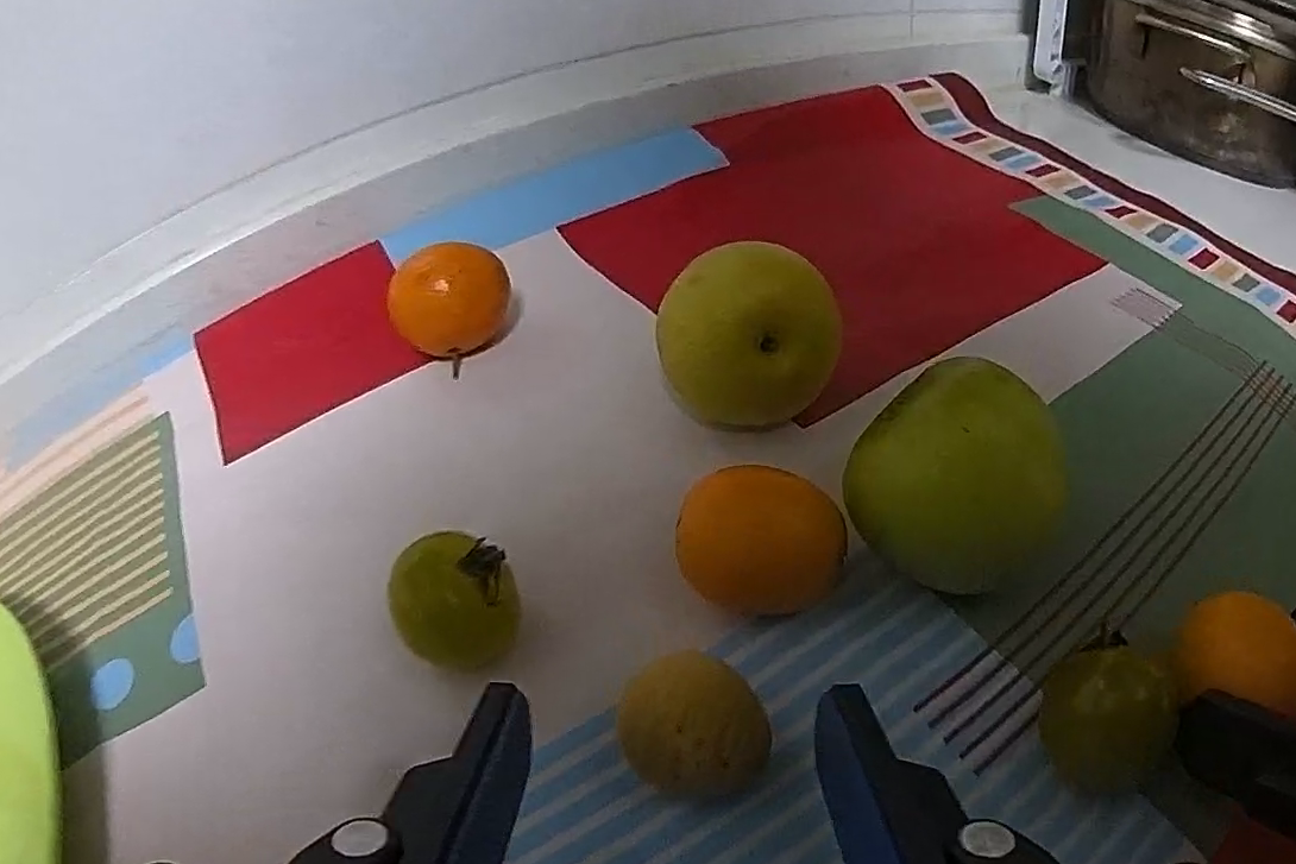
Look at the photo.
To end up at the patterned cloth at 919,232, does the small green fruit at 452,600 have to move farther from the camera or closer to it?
farther

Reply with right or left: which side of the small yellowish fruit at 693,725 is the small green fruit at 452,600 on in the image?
left

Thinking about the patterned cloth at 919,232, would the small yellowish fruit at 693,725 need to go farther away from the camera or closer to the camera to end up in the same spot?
farther

